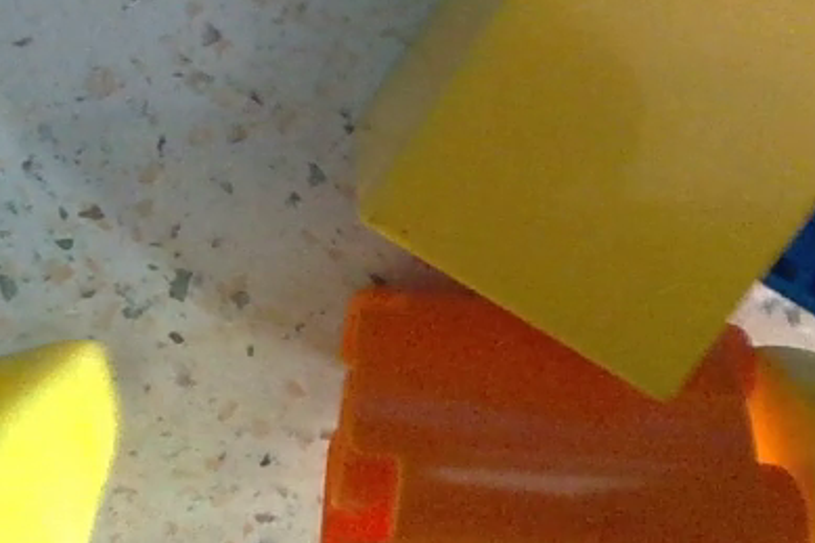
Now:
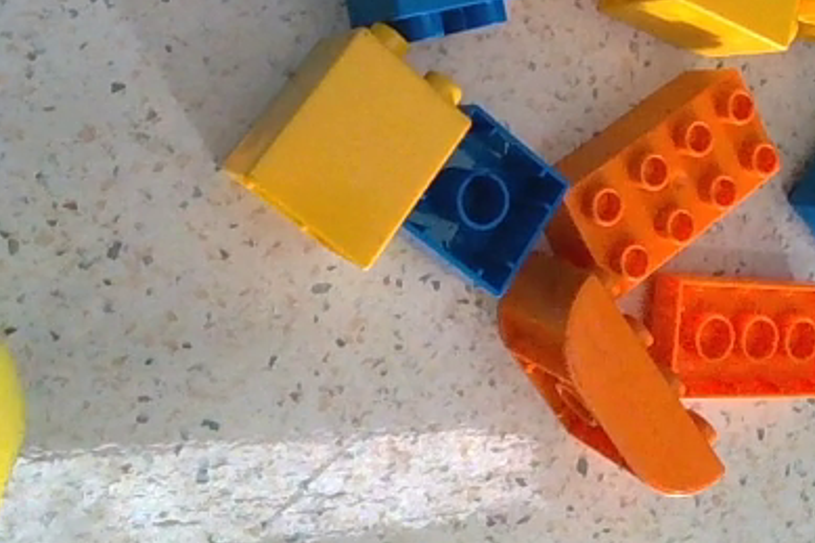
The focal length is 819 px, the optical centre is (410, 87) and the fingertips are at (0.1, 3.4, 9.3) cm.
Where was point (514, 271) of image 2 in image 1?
out of view
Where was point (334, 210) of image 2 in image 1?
[582, 262]
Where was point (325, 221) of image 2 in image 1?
[558, 290]
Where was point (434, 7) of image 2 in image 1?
out of view
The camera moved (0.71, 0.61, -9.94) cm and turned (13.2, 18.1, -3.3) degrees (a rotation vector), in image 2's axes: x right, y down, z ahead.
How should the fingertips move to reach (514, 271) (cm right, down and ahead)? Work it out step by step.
Match in image 1: out of view, so can't triangulate
Estimated depth ≈ 18.3 cm
Right of the camera = (x − centre x) × depth ÷ focal length = (514 − 410) × 18.3 ÷ 819 = 2.3 cm
Down from the camera = (y − centre y) × depth ÷ focal length = (271 − 87) × 18.3 ÷ 819 = 4.1 cm
Offset = (right, down, depth) − fingertips = (2.3, 4.1, 18.3) − (0.1, 3.4, 9.3) = (2.2, 0.7, 9.0) cm
Is that point where the fingertips would close? no
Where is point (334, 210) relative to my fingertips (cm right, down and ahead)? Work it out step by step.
Match in image 1: (582, 262)
Lens distortion: small
Corrected for the turn = (582, 262) rotated by (-13.2, -18.1, 3.3) degrees = (306, 473)
Shift in y = 473 − 210 = 263 px
Pixels from centre = 473 − 87 = 386 px
Depth = (focal length × move down − pixels from centre × move ahead) ÷ shift = (819 × 0.61 − 386 × (-9.94)) ÷ 263 = (499.59 − (-3836.84)) ÷ 263 = 4336.43 ÷ 263 = 16.5 cm
Right of the camera = (x − centre x) × depth ÷ focal length = (334 − 410) × 16.5 ÷ 819 = -1.5 cm
Down from the camera = (y − centre y) × depth ÷ focal length = (210 − 87) × 16.5 ÷ 819 = 2.5 cm
Offset = (right, down, depth) − fingertips = (-1.5, 2.5, 16.5) − (0.1, 3.4, 9.3) = (-1.6, -0.9, 7.2) cm
Is that point where the fingertips would close? no
